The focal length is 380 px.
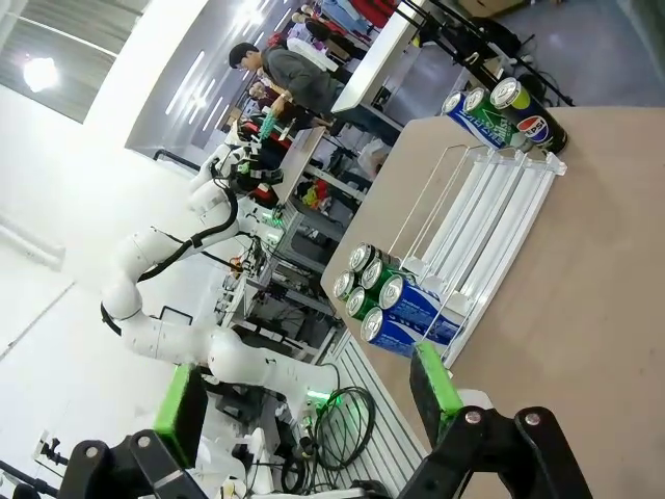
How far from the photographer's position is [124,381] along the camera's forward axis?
2895 mm

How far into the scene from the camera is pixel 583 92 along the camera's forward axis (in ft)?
5.109

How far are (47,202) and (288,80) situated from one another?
310.6 cm

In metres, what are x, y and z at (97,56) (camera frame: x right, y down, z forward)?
(-2.670, -2.276, 3.270)

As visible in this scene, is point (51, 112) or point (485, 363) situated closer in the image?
point (485, 363)

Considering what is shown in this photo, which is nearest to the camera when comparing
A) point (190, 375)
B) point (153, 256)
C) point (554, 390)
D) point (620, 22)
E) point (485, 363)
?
point (190, 375)

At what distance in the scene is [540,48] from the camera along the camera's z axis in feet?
6.597

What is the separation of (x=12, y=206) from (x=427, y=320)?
480.5 cm

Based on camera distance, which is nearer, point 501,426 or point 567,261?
point 501,426

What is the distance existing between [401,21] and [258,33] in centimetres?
358.6

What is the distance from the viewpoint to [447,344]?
54.6cm

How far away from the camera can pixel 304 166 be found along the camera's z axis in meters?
2.430

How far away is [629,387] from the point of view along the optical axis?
28.6cm

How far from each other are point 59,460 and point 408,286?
2.390 ft

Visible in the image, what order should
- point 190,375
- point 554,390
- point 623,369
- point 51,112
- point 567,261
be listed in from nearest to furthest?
point 190,375 < point 623,369 < point 554,390 < point 567,261 < point 51,112

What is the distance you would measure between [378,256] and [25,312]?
146.38 inches

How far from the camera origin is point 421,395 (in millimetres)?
123

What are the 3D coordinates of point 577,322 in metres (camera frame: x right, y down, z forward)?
(0.291, 0.077, 0.382)

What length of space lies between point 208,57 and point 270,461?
4.663 meters

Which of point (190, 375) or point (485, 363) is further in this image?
point (485, 363)

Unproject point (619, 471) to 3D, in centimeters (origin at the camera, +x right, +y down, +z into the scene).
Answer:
(28.1, 20.9, 24.9)

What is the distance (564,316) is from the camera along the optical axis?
0.402 metres

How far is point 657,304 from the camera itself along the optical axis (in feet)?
0.956
